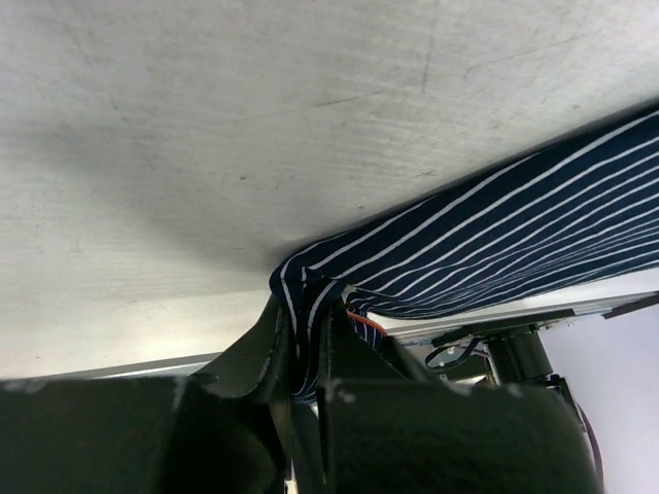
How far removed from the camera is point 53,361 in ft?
0.601

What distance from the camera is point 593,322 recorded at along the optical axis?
696 mm

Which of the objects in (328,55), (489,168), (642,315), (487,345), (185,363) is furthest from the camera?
(642,315)

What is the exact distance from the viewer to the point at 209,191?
8.7cm

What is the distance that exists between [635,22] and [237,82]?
0.068m

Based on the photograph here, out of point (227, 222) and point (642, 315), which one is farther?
point (642, 315)

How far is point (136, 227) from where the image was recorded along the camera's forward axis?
0.308ft

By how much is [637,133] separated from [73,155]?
0.397 feet

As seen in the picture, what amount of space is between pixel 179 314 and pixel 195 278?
0.039 meters

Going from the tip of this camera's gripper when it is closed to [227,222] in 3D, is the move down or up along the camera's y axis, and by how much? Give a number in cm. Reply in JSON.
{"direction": "up", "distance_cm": 2.4}

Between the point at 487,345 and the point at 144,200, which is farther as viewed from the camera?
the point at 487,345

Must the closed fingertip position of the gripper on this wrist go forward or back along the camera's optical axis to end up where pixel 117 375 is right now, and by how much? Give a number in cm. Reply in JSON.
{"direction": "forward", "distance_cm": 9.3}

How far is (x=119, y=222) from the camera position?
90mm

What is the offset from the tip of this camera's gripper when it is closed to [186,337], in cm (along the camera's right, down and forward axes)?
(-6.3, 2.4, 4.7)

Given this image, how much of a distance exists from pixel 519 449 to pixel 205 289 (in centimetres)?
12.5

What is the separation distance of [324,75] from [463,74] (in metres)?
0.026

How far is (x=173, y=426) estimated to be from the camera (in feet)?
0.103

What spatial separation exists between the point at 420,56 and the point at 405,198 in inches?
1.95

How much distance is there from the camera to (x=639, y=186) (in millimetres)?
110

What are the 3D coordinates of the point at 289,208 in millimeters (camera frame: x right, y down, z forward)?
(-9, -11, 101)

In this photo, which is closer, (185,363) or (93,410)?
(93,410)

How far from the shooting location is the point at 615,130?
9.6 cm

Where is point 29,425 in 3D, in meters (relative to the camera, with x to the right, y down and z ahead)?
(-0.023, 0.014, 0.031)

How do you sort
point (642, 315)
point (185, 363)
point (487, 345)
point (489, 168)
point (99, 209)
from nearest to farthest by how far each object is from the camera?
point (99, 209) → point (489, 168) → point (185, 363) → point (487, 345) → point (642, 315)

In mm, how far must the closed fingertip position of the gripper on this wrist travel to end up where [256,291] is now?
23

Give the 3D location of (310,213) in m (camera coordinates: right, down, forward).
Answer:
(-0.004, -0.010, 0.107)

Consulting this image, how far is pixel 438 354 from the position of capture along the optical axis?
504 millimetres
